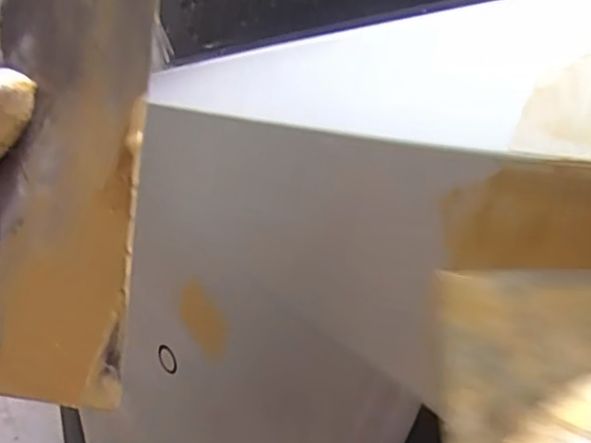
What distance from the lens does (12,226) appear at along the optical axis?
0.188m

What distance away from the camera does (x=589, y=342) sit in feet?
0.444

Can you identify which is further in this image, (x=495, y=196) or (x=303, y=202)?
(x=303, y=202)

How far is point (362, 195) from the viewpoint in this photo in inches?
8.49

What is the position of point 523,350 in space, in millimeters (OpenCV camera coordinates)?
(48, 28, 130)

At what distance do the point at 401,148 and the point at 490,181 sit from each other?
1.28 inches

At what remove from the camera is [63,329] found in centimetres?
16.9

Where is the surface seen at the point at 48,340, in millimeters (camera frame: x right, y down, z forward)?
(-68, 33, 172)

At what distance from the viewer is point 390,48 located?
0.262 metres

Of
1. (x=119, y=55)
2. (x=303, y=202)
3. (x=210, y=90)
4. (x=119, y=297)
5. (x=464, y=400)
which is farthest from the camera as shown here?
(x=210, y=90)

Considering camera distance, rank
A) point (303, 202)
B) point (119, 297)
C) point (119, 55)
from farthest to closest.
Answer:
point (303, 202), point (119, 55), point (119, 297)

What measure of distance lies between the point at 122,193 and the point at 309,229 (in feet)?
0.317

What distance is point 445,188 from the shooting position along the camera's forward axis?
183 mm

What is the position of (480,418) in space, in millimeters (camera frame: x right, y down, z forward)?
(39, 41, 129)

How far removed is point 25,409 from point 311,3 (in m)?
1.109

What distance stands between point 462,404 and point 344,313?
10.6cm

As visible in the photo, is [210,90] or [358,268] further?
[210,90]

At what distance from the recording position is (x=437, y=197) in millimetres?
185

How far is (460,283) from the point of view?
12.0 cm

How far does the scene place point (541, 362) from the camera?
0.132 m

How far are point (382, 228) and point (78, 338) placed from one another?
0.334 feet

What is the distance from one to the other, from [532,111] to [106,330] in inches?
5.08

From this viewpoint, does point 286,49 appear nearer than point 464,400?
No
